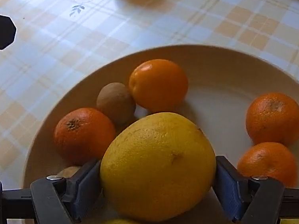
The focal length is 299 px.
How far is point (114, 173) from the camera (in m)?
0.119
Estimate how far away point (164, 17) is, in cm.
29.2
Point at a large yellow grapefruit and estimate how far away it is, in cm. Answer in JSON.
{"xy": [158, 167], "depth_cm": 11.4}
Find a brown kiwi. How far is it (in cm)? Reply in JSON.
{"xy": [115, 101], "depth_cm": 19.8}
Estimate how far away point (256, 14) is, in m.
0.282
